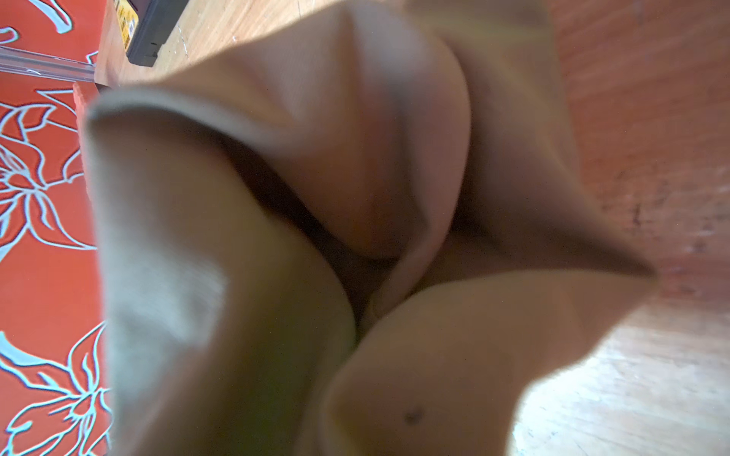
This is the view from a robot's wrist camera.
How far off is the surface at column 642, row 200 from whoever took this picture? 3.3in
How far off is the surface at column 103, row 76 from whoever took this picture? 22.5in
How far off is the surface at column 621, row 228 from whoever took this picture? 3.5in
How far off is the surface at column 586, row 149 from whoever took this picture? 3.6in
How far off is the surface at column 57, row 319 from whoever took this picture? 21.7in
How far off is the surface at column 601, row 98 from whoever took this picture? 3.4in
